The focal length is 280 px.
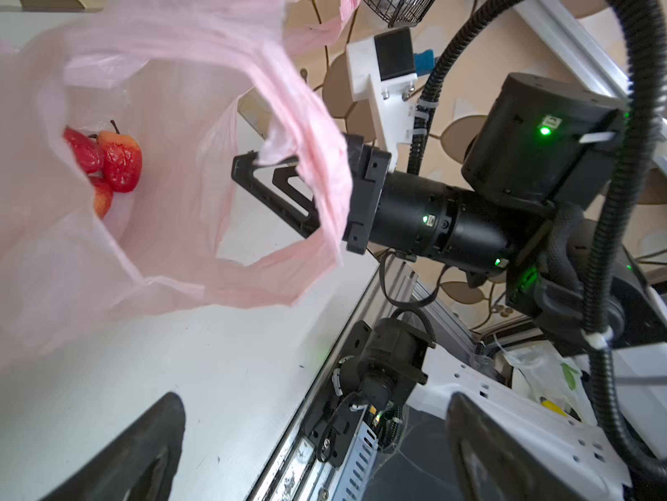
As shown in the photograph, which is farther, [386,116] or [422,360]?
[422,360]

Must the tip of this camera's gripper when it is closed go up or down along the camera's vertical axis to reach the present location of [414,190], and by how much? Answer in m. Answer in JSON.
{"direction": "up", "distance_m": 0.091}

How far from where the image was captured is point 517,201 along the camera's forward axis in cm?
17.9

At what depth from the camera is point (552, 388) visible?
0.594 metres

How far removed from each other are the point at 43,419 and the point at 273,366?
0.762 feet

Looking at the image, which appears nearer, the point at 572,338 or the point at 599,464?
the point at 572,338

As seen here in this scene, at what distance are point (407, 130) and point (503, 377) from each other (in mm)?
630

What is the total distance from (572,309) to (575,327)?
12 millimetres

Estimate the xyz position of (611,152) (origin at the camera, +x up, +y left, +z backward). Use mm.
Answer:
(49, -146, -156)

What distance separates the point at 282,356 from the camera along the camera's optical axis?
1.297 ft

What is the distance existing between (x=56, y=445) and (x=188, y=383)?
11.6cm

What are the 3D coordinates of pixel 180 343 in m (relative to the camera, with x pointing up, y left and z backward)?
(-0.107, 0.188, -0.331)

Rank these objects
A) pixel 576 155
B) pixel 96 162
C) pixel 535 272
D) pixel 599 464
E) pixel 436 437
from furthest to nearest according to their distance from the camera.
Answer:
pixel 436 437, pixel 96 162, pixel 599 464, pixel 535 272, pixel 576 155

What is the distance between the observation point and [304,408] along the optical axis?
1.249ft

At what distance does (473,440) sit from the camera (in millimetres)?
81

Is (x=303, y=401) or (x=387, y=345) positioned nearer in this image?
(x=387, y=345)

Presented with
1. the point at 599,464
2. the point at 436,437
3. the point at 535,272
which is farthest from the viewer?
the point at 436,437

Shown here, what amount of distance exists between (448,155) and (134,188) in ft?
1.647

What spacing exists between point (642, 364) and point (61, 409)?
469mm

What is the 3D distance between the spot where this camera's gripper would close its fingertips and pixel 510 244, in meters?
0.176

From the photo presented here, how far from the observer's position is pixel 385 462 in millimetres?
406

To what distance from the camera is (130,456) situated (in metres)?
0.065

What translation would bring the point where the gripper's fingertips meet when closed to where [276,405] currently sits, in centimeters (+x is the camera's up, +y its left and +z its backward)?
(-13.9, 7.0, -26.8)

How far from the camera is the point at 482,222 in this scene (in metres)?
0.199

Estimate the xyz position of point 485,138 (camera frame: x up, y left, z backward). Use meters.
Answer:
(0.065, -0.094, -0.181)

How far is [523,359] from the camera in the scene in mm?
621

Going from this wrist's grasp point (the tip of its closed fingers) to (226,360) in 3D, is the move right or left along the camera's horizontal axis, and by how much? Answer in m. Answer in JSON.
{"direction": "left", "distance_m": 0.133}
